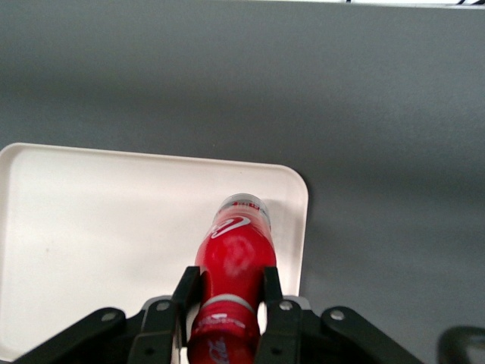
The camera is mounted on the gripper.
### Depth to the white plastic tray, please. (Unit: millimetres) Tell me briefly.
About 354 mm.

